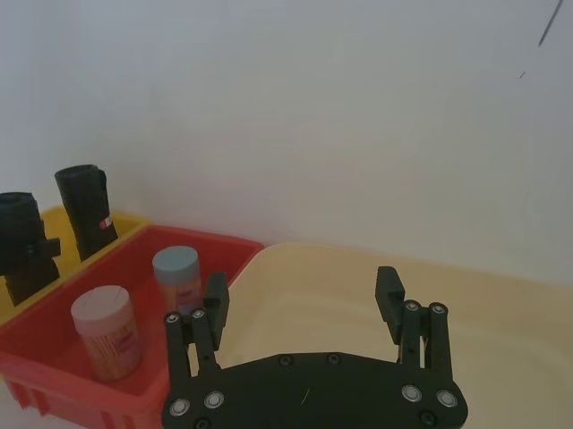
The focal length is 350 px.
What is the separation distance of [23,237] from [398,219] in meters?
0.389

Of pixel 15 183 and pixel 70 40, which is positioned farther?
pixel 15 183

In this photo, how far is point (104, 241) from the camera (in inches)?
17.61

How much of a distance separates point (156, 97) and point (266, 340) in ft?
1.061

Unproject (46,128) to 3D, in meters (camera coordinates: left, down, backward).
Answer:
(0.363, -0.129, -0.522)

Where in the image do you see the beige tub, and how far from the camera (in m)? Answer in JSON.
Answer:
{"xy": [501, 305], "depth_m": 0.384}

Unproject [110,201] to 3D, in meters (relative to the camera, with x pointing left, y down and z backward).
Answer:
(0.273, -0.019, -0.538)

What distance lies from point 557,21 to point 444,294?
280mm

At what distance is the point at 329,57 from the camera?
1.163 ft

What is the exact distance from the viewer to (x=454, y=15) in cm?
30.7

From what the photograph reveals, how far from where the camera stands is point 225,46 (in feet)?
1.260

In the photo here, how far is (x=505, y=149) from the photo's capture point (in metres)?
0.334

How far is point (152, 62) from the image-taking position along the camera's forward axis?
421mm

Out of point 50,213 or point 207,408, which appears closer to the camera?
point 207,408

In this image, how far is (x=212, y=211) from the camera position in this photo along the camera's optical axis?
48.0 cm

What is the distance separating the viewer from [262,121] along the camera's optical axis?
405mm

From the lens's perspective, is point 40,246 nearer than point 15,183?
Yes

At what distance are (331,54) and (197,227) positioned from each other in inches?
11.37
